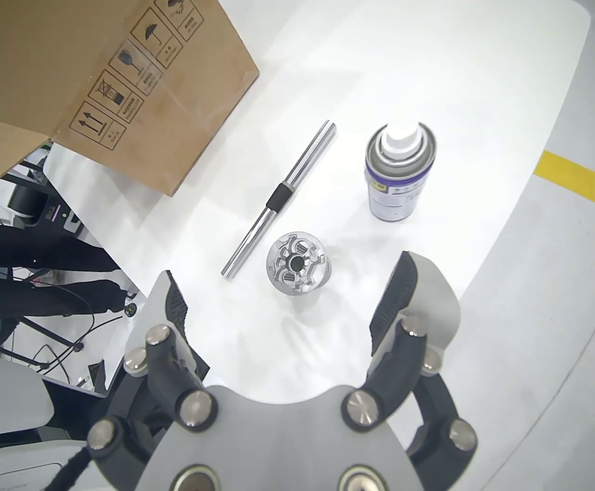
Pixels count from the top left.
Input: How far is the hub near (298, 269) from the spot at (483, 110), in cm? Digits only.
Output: 25.5
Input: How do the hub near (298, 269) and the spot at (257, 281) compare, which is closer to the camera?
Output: hub near (298, 269)
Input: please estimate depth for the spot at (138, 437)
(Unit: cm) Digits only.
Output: 6.5
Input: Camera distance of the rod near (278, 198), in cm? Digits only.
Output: 27.0
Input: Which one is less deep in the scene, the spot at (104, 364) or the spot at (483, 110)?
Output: spot at (483, 110)
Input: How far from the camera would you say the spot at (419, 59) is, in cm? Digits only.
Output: 24.9
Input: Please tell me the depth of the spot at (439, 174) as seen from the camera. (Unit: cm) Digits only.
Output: 22.3
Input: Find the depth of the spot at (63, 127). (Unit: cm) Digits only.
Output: 20.9
